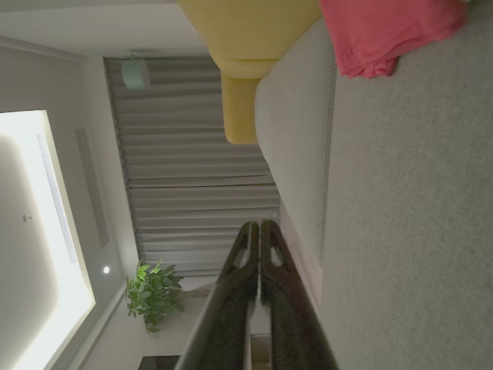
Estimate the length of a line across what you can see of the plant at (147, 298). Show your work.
Physical span ≈ 57.5 cm
Edges: (127, 301), (178, 294)
Span in the image = √((178 − 127)² + (301 − 294)²) = 51 px
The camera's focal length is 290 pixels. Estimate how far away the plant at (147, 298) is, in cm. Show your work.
Distance from the camera = focal length × physical span / span in the image = 290 × 57.5 / 51 = 327.0 cm
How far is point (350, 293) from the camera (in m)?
0.307
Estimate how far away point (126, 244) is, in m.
4.004
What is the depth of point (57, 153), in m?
2.908
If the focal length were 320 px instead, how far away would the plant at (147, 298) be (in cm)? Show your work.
Distance from the camera = focal length × physical span / span in the image = 320 × 57.5 / 51 = 360.8 cm
